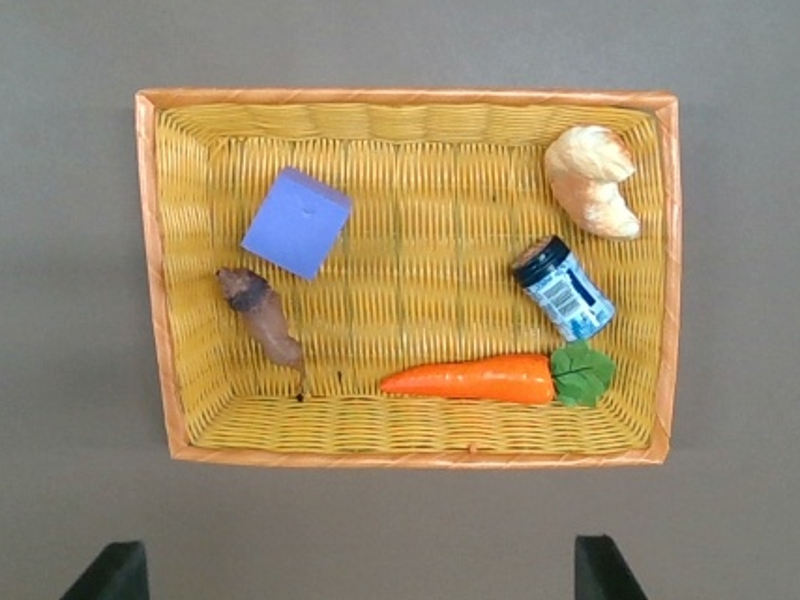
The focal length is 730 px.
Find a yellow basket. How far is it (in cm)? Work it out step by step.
Pixel: (165, 284)
Edges: (150, 279), (681, 279)
Apparent size = 681 − 150 = 531 px
Physical size ≈ 39.4 cm
Distance from the camera = focal length × physical size / apparent size = 730 × 39.4 / 531 = 54.2 cm
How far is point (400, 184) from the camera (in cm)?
58.9
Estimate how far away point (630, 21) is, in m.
0.572
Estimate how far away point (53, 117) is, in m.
0.585
